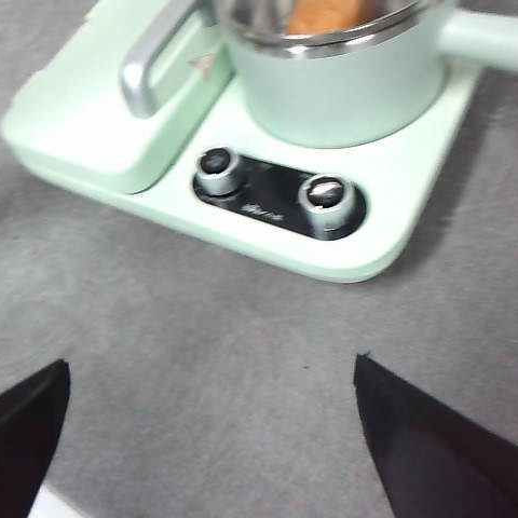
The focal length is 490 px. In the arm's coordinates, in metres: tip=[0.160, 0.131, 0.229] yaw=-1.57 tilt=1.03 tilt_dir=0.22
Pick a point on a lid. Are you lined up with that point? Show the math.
Lid: at (322, 38)
Spot straight below the gripper: (331, 506)
Gap right in the picture ≈ 0.045 m
Gap up in the picture ≈ 0.219 m
Picture right, in the arm's axes = (cos(yaw), sin(yaw)) = (cos(-1.57), sin(-1.57)) = (0.001, -1.000)
Picture up, in the arm's axes = (-sin(yaw), cos(yaw)) = (1.000, 0.001)
Move = gap right * picture right + gap up * picture up = 0.045 * (0.001, -1.000) + 0.219 * (1.000, 0.001) = (0.219, -0.045) m
Goal = tip + move = (0.160, 0.131) + (0.219, -0.045) = (0.379, 0.086) m
Distance to move = sqrt(0.219^2 + (-0.045)^2) = 0.224 m
Lined up (within 0.02 m)? 0.224 >= 0.02, so no
